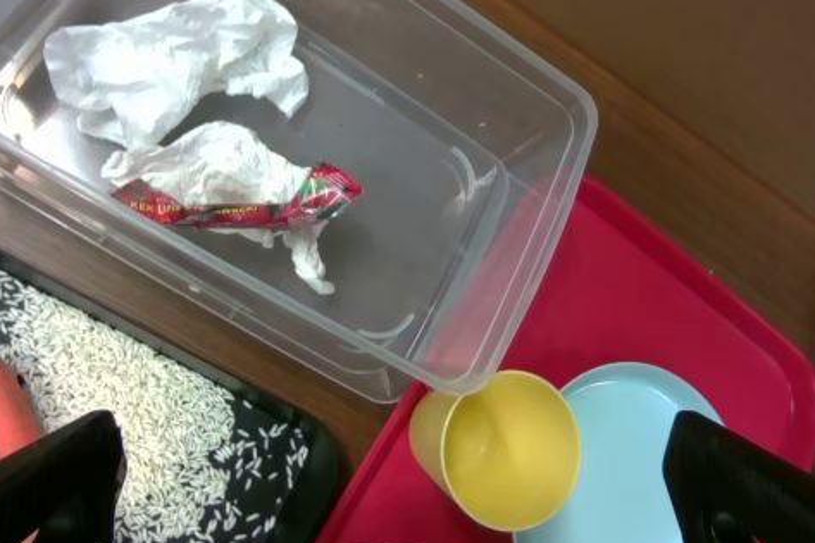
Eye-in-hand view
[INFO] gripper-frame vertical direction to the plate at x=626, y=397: down
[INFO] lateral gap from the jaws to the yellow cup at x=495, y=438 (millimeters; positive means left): -56
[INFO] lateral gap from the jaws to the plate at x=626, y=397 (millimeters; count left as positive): -162
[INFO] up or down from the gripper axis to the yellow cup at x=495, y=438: down
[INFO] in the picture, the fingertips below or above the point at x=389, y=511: above
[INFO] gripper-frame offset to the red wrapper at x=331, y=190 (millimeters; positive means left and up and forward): [+36, -35, +213]
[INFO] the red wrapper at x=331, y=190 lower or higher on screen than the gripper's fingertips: higher
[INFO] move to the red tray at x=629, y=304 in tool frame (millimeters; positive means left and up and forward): [-172, -152, +283]
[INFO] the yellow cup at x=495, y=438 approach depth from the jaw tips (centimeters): 17.0
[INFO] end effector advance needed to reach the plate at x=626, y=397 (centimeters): 23.6
